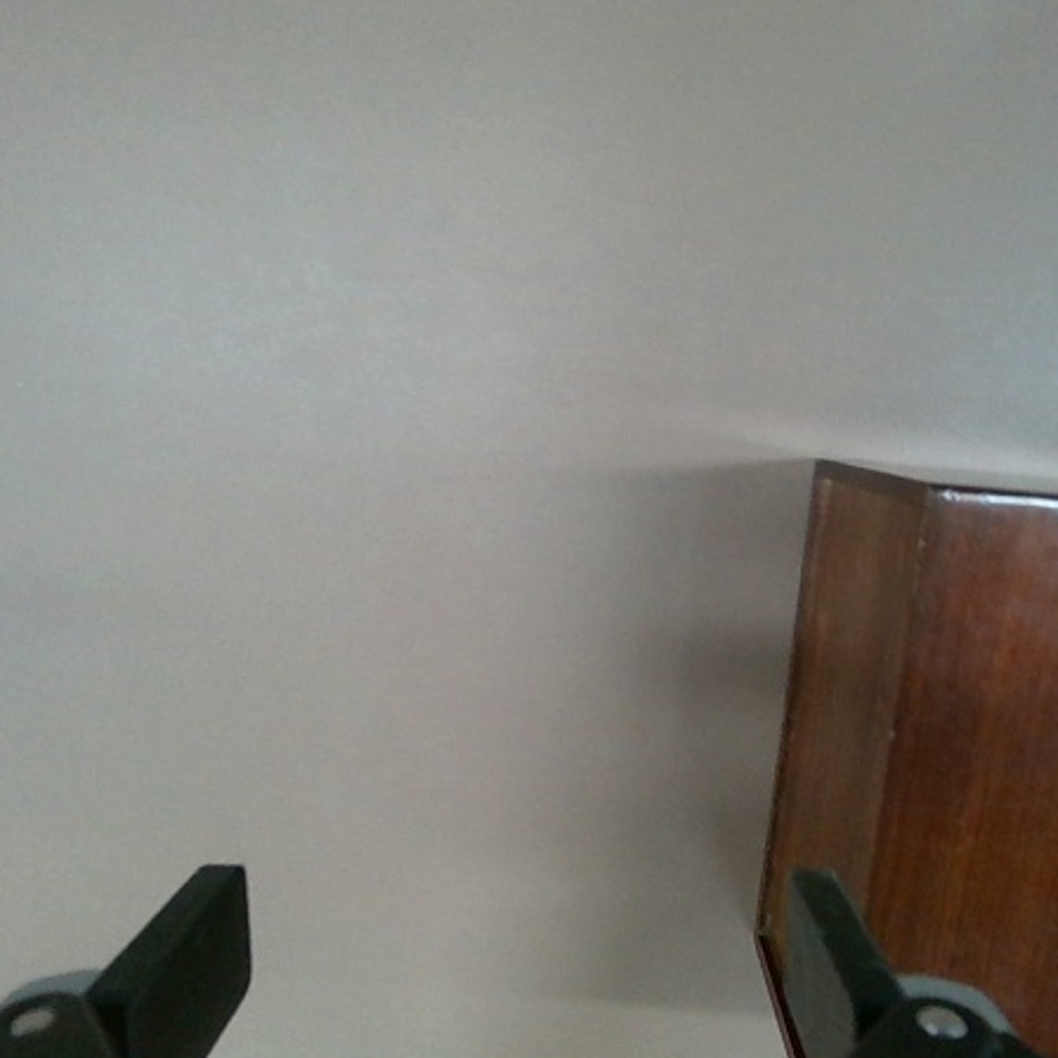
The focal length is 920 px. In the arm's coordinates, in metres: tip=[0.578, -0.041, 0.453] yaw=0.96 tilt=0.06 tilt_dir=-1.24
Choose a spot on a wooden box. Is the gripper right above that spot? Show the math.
Wooden box: at (1052, 763)
Going straight down, the gripper lands at: (582, 573)
Offset right in the image ≈ 0.216 m
Offset up in the image ≈ -0.061 m
Image right, in the arm's axes = (cos(yaw), sin(yaw)) = (cos(0.96), sin(0.96)) = (0.574, 0.819)
Image up, in the arm's axes = (-sin(yaw), cos(yaw)) = (-0.819, 0.574)
Move = offset right × image right + offset up × image up = 0.216 × (0.574, 0.819) + (-0.061) × (-0.819, 0.574) = (0.174, 0.142) m
Goal = tip + move = (0.578, -0.041) + (0.174, 0.142) = (0.752, 0.101) m
Length of the move = √(0.174² + 0.142²) = 0.225 m
Lined up (within 0.02 m)? 0.225 ≥ 0.02, so no
